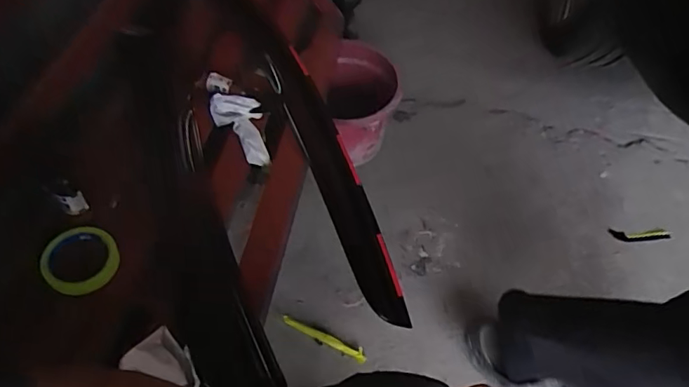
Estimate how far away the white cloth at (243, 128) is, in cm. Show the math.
Edges: (237, 95), (249, 164)
Real span ≈ 12.4 cm
Span in the image = √((249 - 237)² + (164 - 95)²) = 70 px
Focal length ≈ 520 px
Depth = focal length · real span / span in the image = 520 · 12.4 / 70 = 92.1 cm
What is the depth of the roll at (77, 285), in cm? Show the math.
Edges: (39, 261), (120, 261)
Real span ≈ 11.3 cm
Span in the image = 120 - 39 = 81 px
Depth = focal length · real span / span in the image = 520 · 11.3 / 81 = 72.5 cm
